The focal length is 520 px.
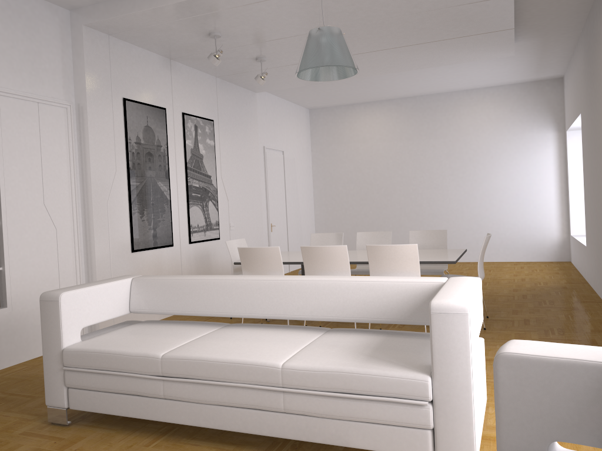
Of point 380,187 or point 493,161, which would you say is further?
point 380,187

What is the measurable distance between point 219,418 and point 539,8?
230 inches

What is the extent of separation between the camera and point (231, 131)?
8246mm

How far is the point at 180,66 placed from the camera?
703cm

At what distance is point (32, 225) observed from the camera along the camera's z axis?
498 cm

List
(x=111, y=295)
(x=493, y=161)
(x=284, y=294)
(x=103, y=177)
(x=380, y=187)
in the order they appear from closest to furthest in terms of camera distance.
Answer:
(x=284, y=294), (x=111, y=295), (x=103, y=177), (x=493, y=161), (x=380, y=187)

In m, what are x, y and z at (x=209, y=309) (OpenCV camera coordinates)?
(-0.62, 0.64, 3.54)

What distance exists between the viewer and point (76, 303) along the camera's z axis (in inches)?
132

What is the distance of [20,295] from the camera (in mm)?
4825

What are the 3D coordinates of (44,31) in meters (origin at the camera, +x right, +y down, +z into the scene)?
(-2.55, -1.83, 5.20)

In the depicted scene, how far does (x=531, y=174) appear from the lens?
10152mm

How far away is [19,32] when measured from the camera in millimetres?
4925

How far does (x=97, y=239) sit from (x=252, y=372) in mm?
3427

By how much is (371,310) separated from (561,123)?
8.50 m

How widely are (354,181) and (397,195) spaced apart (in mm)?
992

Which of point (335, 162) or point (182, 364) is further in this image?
point (335, 162)

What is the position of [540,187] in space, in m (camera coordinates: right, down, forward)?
(4.64, -0.52, 10.09)

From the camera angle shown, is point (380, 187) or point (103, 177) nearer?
point (103, 177)

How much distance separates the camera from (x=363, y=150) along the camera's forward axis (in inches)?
449

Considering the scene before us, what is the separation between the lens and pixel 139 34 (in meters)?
5.84

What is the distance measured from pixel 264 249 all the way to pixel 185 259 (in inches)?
83.7

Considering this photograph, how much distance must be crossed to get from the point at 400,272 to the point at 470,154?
6560 millimetres

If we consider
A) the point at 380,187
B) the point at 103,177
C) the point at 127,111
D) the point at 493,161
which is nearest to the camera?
the point at 103,177
